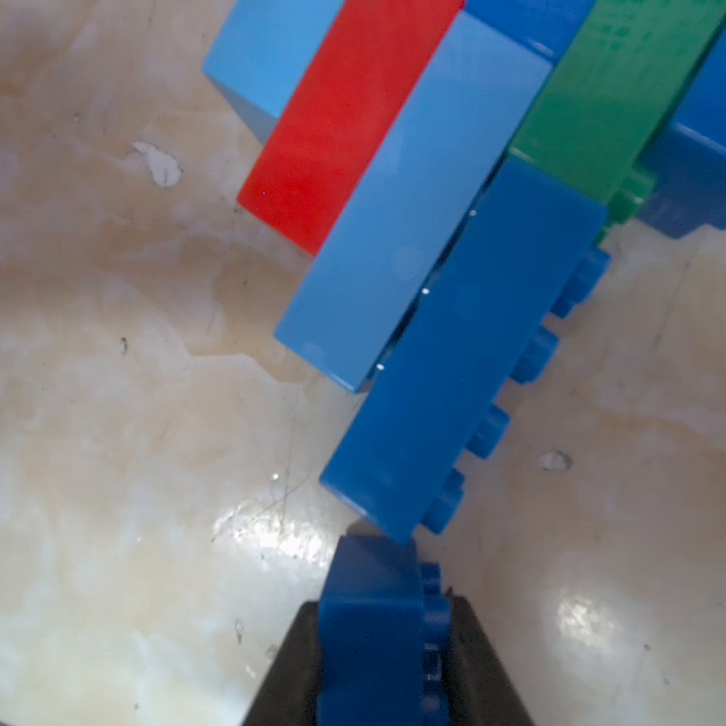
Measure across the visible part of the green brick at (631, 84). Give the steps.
True size ~ 2.0 cm
Endpoints: (569, 47), (672, 109)
Size in the image = sqrt((672 - 569)**2 + (109 - 47)**2) = 120 px
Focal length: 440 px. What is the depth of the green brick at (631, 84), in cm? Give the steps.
Depth = focal length * true size / size in the image = 440 * 2.0 / 120 = 7.3 cm
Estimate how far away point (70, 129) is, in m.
0.12
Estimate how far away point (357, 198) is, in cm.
8.0
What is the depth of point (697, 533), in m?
0.10
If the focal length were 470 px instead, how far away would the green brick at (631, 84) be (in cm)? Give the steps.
Depth = focal length * true size / size in the image = 470 * 2.0 / 120 = 7.8 cm
